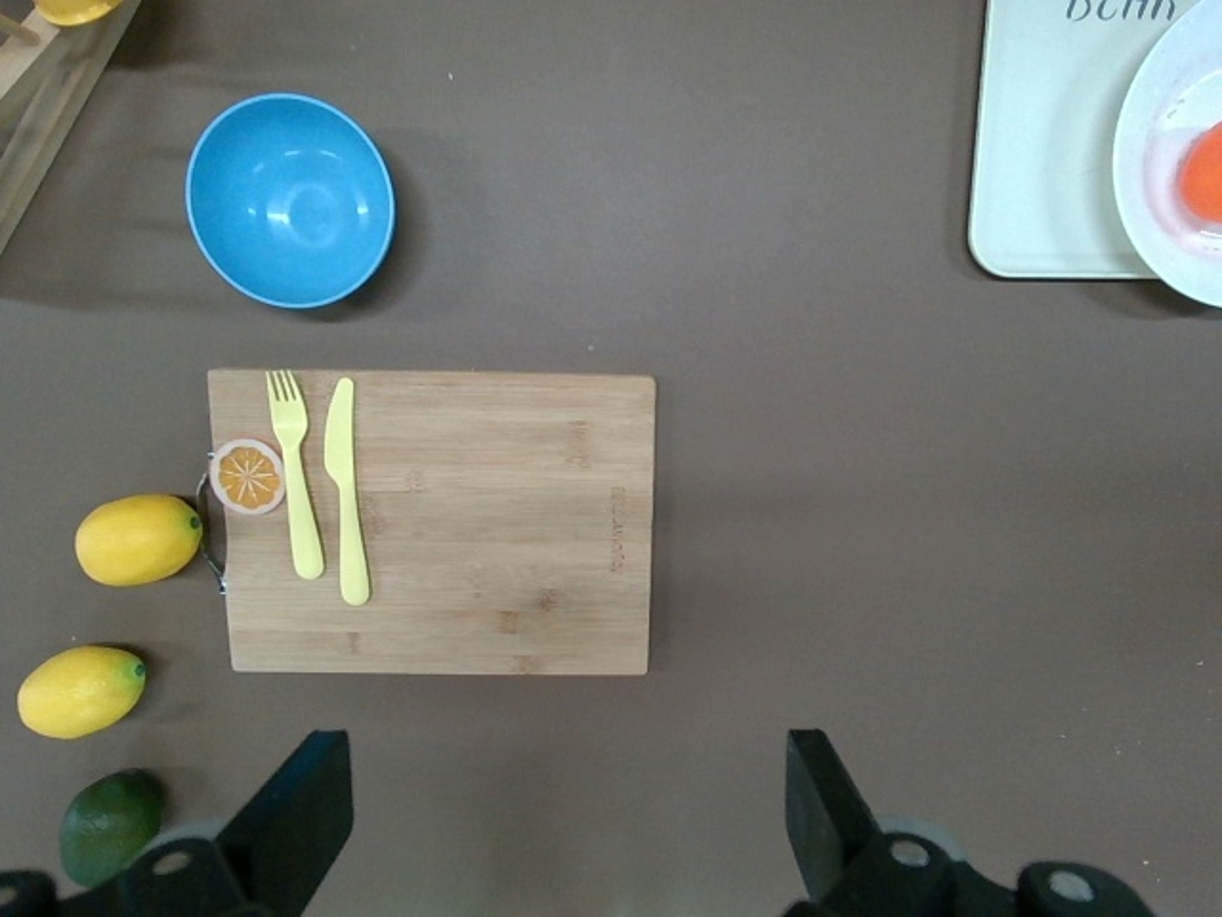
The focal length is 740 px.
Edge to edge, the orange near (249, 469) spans 5.5 centimetres.
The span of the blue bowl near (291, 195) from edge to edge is 13.3 centimetres.
